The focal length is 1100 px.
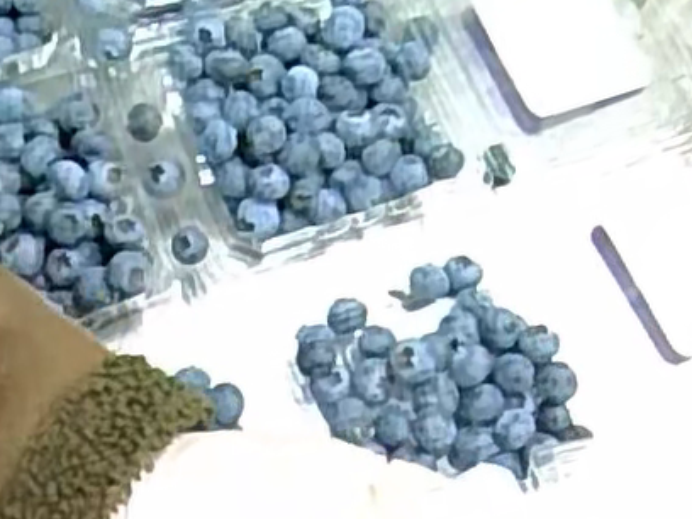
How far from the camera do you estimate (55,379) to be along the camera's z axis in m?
0.271

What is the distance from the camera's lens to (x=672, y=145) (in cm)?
48.9

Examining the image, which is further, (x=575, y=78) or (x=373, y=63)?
(x=575, y=78)

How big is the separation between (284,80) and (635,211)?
6.43 inches

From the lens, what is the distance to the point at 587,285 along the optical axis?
1.526 feet

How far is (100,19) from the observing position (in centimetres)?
46.0

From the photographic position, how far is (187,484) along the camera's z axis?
271 mm

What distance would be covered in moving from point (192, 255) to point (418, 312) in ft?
0.324

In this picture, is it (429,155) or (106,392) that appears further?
(429,155)

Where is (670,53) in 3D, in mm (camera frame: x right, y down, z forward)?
(151, -96, 509)

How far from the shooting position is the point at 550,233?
0.468 metres

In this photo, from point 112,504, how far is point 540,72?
12.24 inches

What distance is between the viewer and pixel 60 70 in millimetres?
458

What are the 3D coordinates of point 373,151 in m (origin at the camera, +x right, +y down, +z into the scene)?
(0.011, -0.044, 0.445)

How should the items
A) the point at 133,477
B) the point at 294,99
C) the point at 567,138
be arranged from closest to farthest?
the point at 133,477
the point at 294,99
the point at 567,138

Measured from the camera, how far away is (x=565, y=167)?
18.88 inches

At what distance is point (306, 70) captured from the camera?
443 millimetres

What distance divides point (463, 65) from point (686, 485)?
0.657ft

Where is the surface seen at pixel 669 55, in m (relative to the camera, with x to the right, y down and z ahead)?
(0.151, -0.095, 0.508)

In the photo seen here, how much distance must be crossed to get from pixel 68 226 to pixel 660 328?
0.247 meters

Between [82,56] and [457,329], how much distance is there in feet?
0.639

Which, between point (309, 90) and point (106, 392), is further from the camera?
point (309, 90)

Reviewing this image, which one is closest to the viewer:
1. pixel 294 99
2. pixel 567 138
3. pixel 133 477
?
pixel 133 477
